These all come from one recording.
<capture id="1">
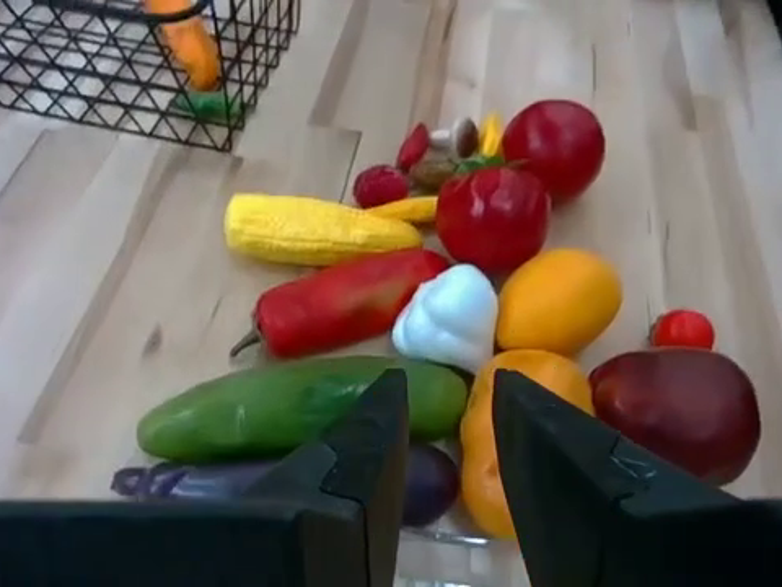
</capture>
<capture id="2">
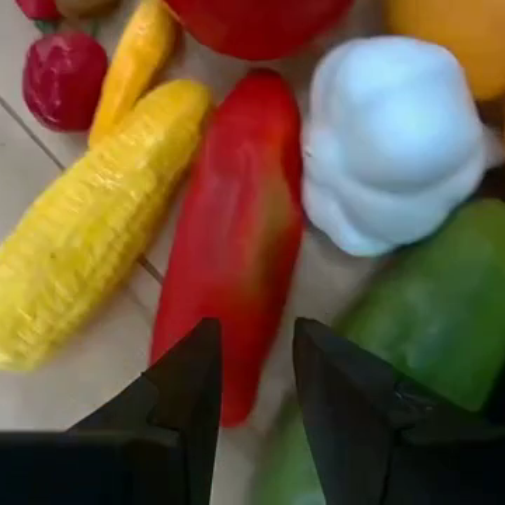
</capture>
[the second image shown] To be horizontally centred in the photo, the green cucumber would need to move left.
